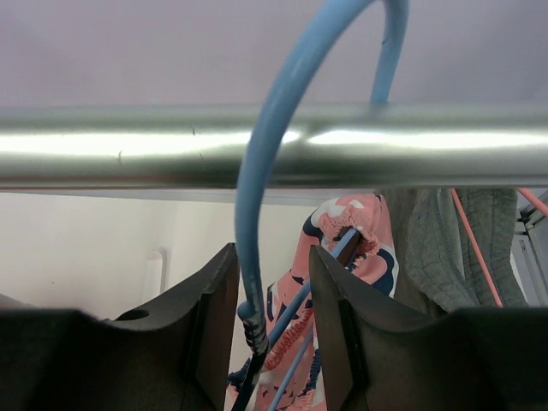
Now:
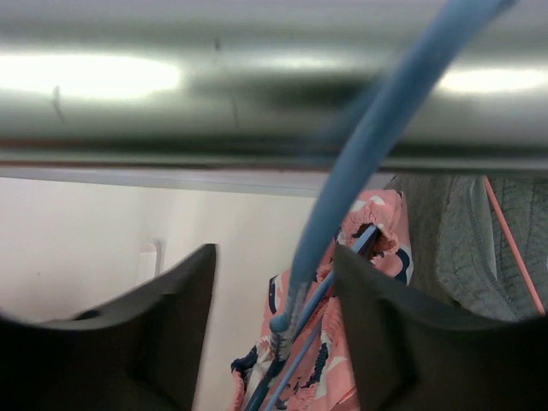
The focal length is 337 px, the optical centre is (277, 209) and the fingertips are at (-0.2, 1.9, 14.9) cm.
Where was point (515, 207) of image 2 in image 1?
[478, 210]
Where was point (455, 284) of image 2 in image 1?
[423, 278]
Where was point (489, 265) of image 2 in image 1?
[455, 262]
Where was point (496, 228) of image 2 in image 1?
[463, 229]
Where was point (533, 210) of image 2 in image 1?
[494, 212]
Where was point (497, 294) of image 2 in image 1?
[460, 287]
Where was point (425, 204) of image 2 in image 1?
[406, 209]
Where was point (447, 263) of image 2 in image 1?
[416, 260]
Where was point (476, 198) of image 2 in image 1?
[443, 202]
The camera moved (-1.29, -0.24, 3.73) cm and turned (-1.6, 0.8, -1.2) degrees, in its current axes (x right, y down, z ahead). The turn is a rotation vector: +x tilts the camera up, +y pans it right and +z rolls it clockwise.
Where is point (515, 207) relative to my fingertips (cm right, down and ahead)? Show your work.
In image 1: (478, 210)
Lens distortion: small
Without the rotation = (478, 210) rotated by (1.6, -0.8, 1.2) degrees = (472, 205)
Shift in x = 472 - 515 = -43 px
Pixels from centre = 472 - 277 = 195 px
Depth = (focal length * move right - pixels from centre * move ahead) / shift = (337 * (-1.29) - 195 * 3.73) / (-43) = (-434.73 - 727.35) / (-43) = -1162.08 / (-43) = 27.0 cm
Right of the camera: about 19.3 cm
Down from the camera: about -0.1 cm
From the fingertips = (right, down, depth) - fingertips = (19.3, -0.1, 27.0) - (-0.2, 1.9, 14.9) = (19.5, -2.0, 12.1) cm
Would closing now pinch that exact spot? no
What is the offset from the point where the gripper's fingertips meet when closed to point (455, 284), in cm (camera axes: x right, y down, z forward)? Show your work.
In image 1: (423, 278)
Lens distortion: small
Without the rotation = (423, 278) rotated by (1.6, -0.8, 1.2) degrees = (415, 271)
Shift in x = 415 - 455 = -40 px
Pixels from centre = 415 - 277 = 138 px
Depth = (focal length * move right - pixels from centre * move ahead) / shift = (337 * (-1.29) - 138 * 3.73) / (-40) = (-434.73 - 514.74) / (-40) = -949.47 / (-40) = 23.7 cm
Right of the camera: about 12.7 cm
Down from the camera: about 5.4 cm
From the fingertips = (right, down, depth) - fingertips = (12.7, 5.4, 23.7) - (-0.2, 1.9, 14.9) = (12.9, 3.5, 8.8) cm
Would closing now pinch that exact spot? no
